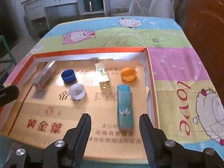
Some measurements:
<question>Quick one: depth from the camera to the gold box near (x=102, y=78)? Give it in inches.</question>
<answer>9.7in</answer>
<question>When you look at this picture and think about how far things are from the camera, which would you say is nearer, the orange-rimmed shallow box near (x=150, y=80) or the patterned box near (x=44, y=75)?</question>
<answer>the orange-rimmed shallow box</answer>
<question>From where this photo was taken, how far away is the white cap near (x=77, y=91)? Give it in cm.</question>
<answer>24.1cm</answer>
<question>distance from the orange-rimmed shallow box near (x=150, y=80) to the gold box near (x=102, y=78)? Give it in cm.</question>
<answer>8.4cm</answer>
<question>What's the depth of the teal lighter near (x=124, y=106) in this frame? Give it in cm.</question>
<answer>20.9cm</answer>
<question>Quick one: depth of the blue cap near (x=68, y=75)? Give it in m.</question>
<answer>0.281m</answer>
